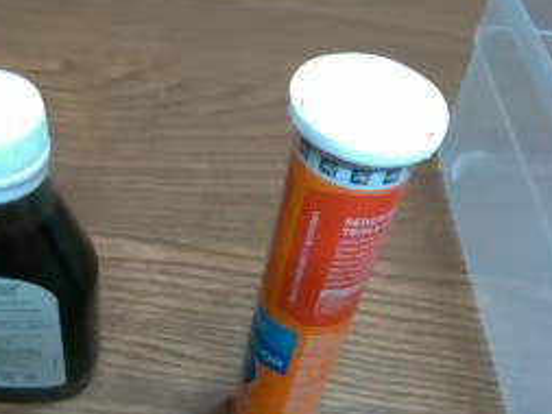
When the surface at x=177, y=310 and the white cap at x=369, y=107 are compared by camera distance, the farther is the surface at x=177, y=310.
In the comparison between the surface at x=328, y=195 and the surface at x=481, y=75, the closer to the camera is the surface at x=328, y=195.
Taking depth into account, the white cap at x=369, y=107 and the surface at x=177, y=310 are 5.8 inches apart.
From the look of it, the surface at x=265, y=308 is 7.5 inches from the camera.
The camera is separated from the surface at x=398, y=177 by 5.9 inches.
